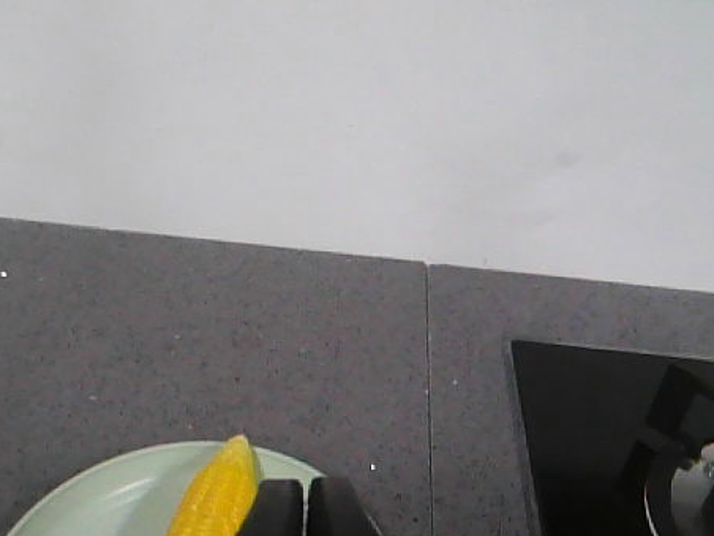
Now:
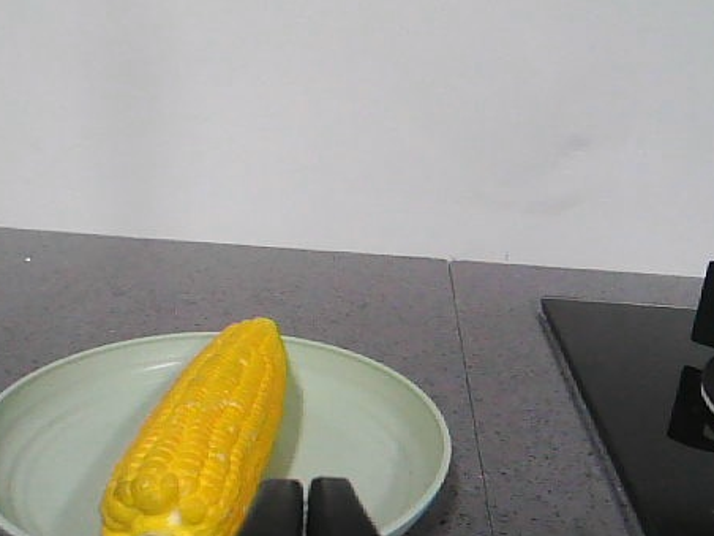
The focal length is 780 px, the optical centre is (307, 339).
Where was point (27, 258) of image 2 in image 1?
[2, 272]
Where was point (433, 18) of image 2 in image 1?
[421, 30]
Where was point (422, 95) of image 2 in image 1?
[406, 108]
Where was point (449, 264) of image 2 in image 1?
[426, 272]
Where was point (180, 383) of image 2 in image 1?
out of view
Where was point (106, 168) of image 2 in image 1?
[77, 162]
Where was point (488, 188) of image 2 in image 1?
[470, 200]
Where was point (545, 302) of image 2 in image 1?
[515, 345]
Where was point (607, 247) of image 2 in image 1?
[583, 258]
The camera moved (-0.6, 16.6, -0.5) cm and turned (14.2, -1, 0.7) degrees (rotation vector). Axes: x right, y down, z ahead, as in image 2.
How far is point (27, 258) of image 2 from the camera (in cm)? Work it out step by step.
Same point in image 1: (2, 272)
Lens distortion: small
With the camera's turn undone = (2, 272) rotated by (-14.2, 1, -0.7) degrees = (15, 470)
Shift in y = 470 - 258 = 212 px
Pixels from centre = 470 - 339 = 131 px
Depth = (focal length * move down - pixels from centre * move ahead) / shift = (780 * 16.6 - 131 * (-0.5)) / 212 = (12948 - (-65.5)) / 212 = 13013.5 / 212 = 61.4 cm
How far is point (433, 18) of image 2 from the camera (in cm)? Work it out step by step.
Same point in image 1: (421, 30)
Lens distortion: small
With the camera's turn undone = (421, 30) rotated by (-14.2, 1, -0.7) degrees = (425, 236)
Shift in y = 236 - 18 = 218 px
Pixels from centre = 236 - 339 = -103 px
Depth = (focal length * move down - pixels from centre * move ahead) / shift = (780 * 16.6 - (-103) * (-0.5)) / 218 = (12948 - 51.5) / 218 = 12896.5 / 218 = 59.2 cm
